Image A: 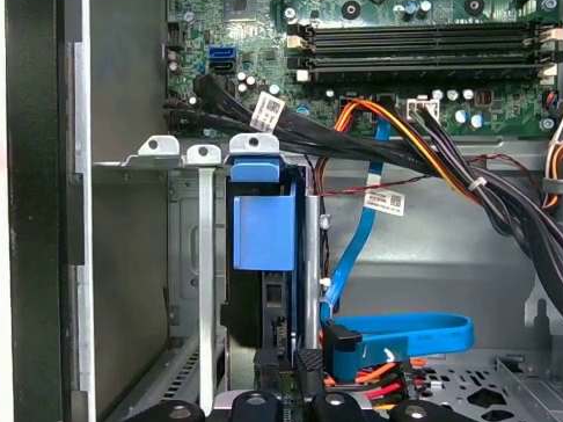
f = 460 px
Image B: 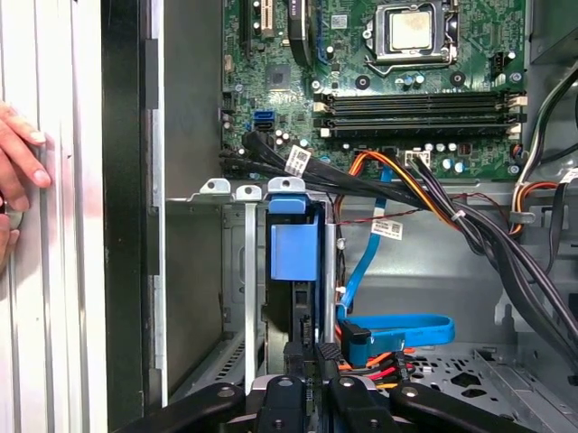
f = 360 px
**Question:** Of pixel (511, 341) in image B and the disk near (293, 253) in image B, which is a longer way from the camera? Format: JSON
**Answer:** {"value": "pixel (511, 341) in image B"}

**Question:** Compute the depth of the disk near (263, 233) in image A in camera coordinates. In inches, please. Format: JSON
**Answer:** {"value_in": 6.4}

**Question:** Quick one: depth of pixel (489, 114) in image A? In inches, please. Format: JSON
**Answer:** {"value_in": 11.3}

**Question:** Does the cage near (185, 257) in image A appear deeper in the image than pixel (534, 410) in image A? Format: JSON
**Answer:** {"value": true}

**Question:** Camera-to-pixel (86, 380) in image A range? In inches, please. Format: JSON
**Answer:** {"value_in": 6.3}

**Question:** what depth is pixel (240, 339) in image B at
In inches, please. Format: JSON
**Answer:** {"value_in": 12.1}

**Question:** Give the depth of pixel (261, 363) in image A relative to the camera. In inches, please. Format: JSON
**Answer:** {"value_in": 6.0}

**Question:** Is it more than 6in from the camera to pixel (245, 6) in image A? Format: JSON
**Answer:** {"value": true}

